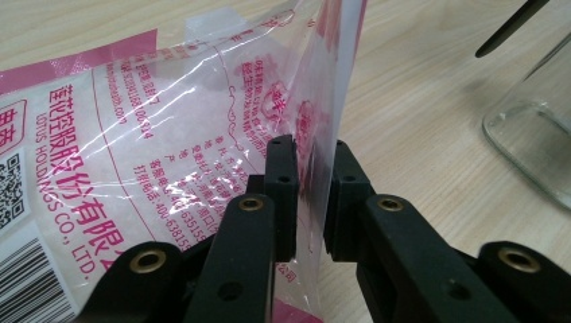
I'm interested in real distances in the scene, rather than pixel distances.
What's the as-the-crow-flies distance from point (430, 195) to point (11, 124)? 172 millimetres
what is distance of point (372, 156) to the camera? 151 millimetres
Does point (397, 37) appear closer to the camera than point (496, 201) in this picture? No
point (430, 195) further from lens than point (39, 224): Yes
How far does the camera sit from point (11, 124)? 98 millimetres
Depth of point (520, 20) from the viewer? 157 millimetres
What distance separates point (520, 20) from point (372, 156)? 110 millimetres
